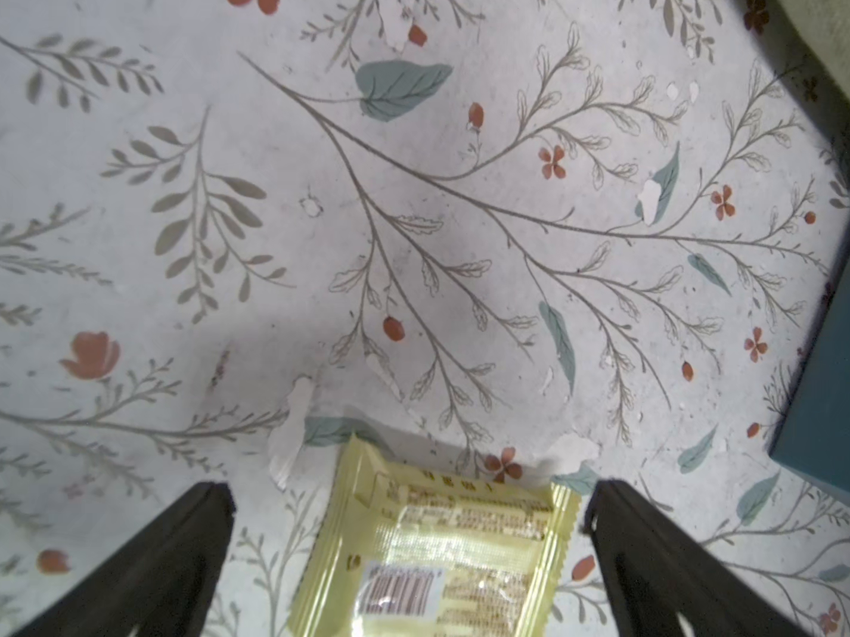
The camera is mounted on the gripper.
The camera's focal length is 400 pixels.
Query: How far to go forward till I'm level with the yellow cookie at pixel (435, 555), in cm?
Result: 0.6
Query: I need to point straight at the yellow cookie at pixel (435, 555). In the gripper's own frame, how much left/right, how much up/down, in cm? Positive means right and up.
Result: 0.4, -3.0
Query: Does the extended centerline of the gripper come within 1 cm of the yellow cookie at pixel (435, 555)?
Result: no
